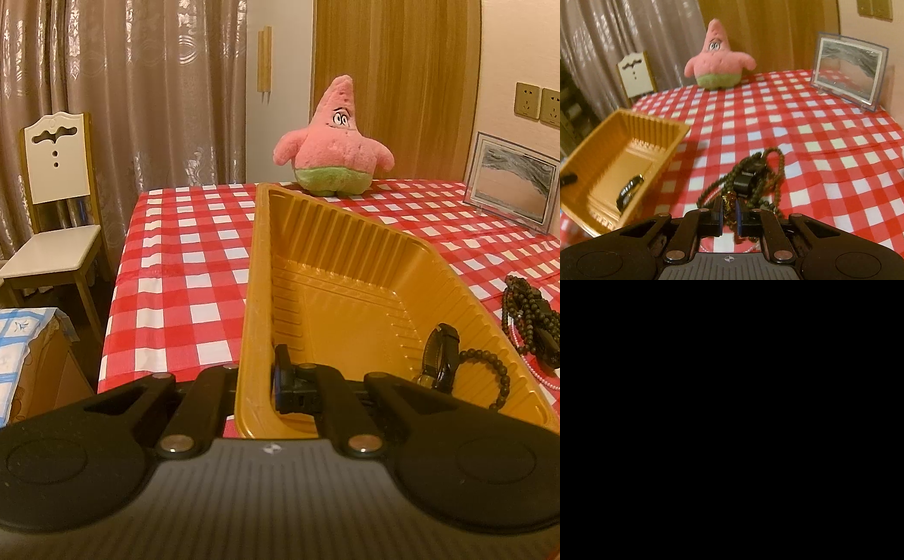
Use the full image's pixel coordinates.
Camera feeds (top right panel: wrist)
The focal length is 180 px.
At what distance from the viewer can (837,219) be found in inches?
7.93

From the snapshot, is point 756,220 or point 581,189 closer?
point 756,220

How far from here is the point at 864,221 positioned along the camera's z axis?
0.185 m

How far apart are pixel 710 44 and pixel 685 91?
21.4 cm

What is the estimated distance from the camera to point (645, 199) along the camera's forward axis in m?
0.296

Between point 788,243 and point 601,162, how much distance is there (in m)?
0.428

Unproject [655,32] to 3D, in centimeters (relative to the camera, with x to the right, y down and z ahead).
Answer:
(-64.8, -94.4, 129.2)

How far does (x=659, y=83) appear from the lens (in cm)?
156.6

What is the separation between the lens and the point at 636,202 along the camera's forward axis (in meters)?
0.227

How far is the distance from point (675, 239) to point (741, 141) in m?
0.318

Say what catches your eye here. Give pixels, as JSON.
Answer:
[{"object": "black band", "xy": [744, 182]}, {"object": "small amber-and-gold chain", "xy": [728, 202]}]

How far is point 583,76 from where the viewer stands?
4.889 feet

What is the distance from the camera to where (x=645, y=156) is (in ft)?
1.239

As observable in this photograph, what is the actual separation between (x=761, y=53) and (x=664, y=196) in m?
0.585

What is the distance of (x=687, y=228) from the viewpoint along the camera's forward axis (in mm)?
70

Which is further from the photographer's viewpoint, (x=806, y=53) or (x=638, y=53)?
(x=638, y=53)

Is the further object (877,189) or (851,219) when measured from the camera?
(877,189)

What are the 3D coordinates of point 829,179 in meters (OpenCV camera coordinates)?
(0.153, 0.058, 0.255)
